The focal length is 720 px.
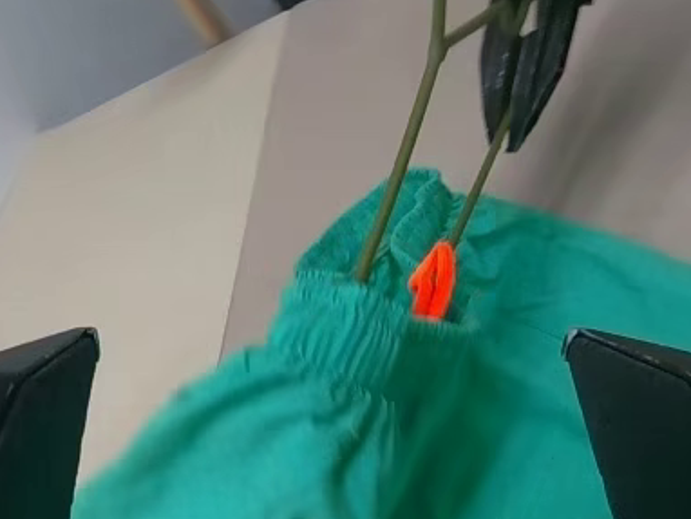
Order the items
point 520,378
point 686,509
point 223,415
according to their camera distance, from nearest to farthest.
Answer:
1. point 686,509
2. point 223,415
3. point 520,378

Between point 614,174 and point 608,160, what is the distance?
0.013 m

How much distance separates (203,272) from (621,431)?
45.2cm

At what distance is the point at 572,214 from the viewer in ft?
1.287

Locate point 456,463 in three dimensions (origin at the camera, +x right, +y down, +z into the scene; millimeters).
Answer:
(47, 88, 307)

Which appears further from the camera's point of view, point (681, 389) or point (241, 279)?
point (241, 279)

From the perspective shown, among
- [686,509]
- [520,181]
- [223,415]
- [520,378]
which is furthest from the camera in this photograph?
[520,181]

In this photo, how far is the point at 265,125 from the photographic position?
2.077 ft

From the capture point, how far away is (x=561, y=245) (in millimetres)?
365

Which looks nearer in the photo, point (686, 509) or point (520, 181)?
point (686, 509)

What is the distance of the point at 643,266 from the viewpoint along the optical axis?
1.099 feet

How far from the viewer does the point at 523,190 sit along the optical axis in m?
0.421

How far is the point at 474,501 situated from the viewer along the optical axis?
11.59 inches

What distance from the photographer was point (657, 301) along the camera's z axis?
0.322m

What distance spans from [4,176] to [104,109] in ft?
0.473

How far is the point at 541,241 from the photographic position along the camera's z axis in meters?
0.373

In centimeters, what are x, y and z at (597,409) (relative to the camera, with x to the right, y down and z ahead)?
(3.4, 2.1, 10.0)

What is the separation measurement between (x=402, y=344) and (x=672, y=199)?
0.183m

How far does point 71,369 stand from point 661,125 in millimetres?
386

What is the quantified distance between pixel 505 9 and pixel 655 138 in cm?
12.2

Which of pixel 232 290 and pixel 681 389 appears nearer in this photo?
pixel 681 389

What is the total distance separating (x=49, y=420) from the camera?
0.254 ft

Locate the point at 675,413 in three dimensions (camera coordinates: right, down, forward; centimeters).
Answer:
(3.6, 1.7, 8.2)
